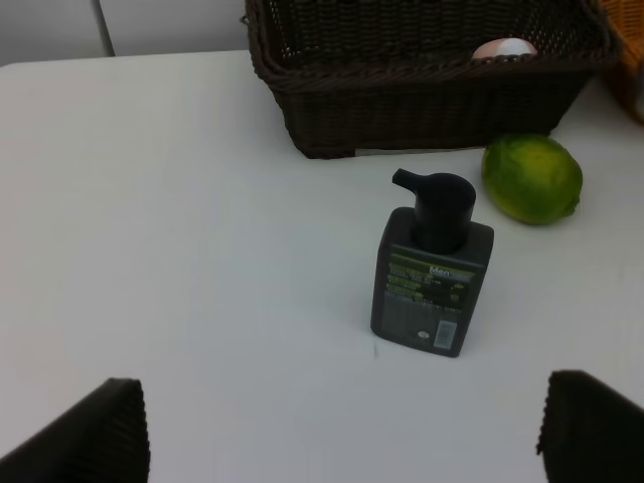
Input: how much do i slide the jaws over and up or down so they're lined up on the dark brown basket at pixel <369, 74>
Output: Jog 3.0 centimetres right and 1.4 centimetres up.
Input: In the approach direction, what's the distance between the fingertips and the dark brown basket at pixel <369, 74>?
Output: Around 36.8 centimetres forward.
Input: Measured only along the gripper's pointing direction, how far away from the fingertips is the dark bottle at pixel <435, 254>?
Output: Around 21.5 centimetres forward.
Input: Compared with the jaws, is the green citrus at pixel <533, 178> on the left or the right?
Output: For the green citrus at pixel <533, 178>, it's right.
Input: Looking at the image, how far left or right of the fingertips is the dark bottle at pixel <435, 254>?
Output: 5.9 centimetres right or so.
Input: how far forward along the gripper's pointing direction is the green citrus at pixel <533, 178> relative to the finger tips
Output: Approx. 34.0 centimetres.
